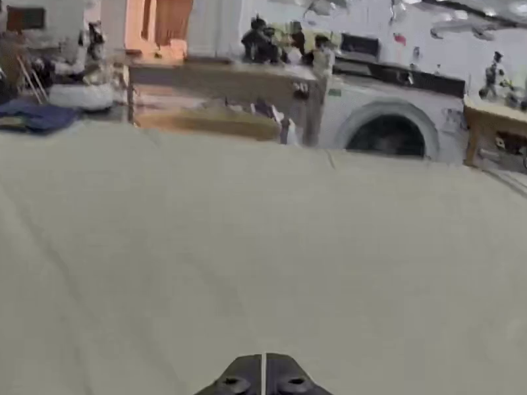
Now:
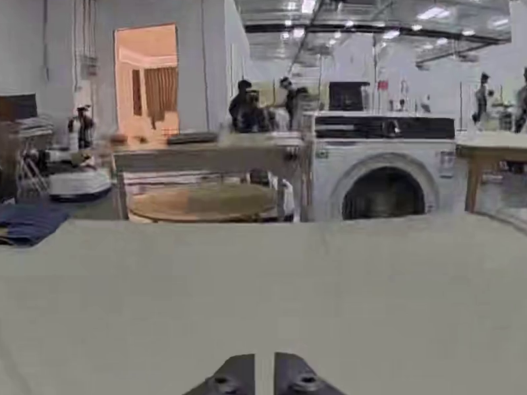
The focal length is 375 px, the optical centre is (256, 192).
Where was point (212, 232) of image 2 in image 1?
[224, 143]
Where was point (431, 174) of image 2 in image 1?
[435, 128]
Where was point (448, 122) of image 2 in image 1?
[459, 84]
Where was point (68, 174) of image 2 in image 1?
[71, 87]
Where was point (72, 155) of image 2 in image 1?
[78, 69]
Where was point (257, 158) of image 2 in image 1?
[267, 88]
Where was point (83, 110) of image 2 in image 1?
[94, 26]
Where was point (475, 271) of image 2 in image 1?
[471, 213]
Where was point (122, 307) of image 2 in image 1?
[139, 191]
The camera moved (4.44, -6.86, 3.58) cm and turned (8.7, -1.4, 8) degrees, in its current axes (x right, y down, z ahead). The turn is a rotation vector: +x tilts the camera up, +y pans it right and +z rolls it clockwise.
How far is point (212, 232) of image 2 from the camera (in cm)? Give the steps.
In image 1: (224, 143)
Lens distortion: small
Without the rotation = (224, 143) rotated by (-8.7, 1.4, -8) degrees = (231, 204)
Disparity in y = 204 - 232 = -28 px
Pixels from centre = 204 - 192 = 12 px
Depth = (focal length * move down - pixels from centre * move ahead) / disparity = (375 * (-6.86) - 12 * 3.58) / (-28) = (-2572.5 - 42.96) / (-28) = -2615.46 / (-28) = 93.4 cm
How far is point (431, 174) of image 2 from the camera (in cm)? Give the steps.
In image 1: (435, 128)
Lens distortion: too large to triangulate
Depth by eye ~ 138.0 cm
